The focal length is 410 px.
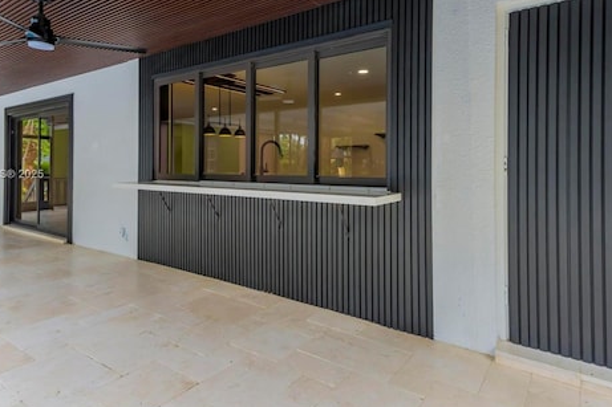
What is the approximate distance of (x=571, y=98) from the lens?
8.07ft

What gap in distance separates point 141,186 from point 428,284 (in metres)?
3.22

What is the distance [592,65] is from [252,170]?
2801 mm

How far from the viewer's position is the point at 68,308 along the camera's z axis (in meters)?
3.56

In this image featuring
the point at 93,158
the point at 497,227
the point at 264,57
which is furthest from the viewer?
the point at 93,158

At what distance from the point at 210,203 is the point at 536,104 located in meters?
3.14

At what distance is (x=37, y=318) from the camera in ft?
10.9

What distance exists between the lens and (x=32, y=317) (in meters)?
3.34

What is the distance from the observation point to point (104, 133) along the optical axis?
565 centimetres

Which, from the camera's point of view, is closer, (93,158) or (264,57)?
(264,57)

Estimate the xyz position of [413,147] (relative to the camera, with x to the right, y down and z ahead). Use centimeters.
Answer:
(79, -42, 301)

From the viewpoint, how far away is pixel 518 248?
2.72 m

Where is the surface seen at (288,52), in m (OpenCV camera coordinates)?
(-0.16, -1.39, 3.65)

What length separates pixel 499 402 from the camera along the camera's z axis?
226 cm

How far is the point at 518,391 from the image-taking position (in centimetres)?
236

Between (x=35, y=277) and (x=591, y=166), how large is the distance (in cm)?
517

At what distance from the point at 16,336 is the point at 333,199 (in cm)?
249

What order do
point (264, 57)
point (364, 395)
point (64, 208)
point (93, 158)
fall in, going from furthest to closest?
point (64, 208) > point (93, 158) > point (264, 57) > point (364, 395)

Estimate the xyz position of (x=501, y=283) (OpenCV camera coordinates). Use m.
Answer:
(1.29, 0.52, 2.77)

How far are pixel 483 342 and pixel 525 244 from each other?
713 mm

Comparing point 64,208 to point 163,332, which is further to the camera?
point 64,208

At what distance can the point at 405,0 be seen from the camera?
2983 millimetres

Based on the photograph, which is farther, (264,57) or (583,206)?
(264,57)
